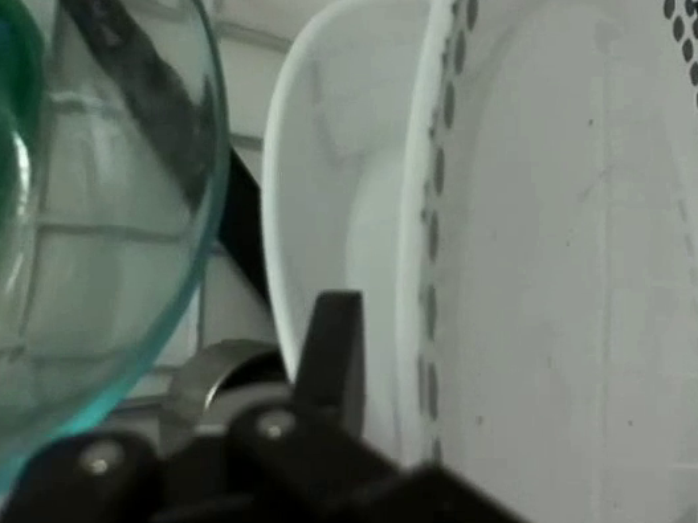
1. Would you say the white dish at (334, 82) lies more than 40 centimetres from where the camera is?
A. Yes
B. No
B. No
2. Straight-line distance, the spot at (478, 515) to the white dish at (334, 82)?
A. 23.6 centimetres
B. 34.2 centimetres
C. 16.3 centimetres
C. 16.3 centimetres
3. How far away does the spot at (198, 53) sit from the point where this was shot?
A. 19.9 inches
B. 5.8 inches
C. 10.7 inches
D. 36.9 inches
C. 10.7 inches
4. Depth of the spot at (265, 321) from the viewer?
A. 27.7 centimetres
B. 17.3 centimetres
A. 27.7 centimetres
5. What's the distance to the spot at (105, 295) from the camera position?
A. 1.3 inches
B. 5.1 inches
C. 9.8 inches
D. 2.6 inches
C. 9.8 inches
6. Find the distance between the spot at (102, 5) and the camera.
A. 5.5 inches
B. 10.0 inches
B. 10.0 inches
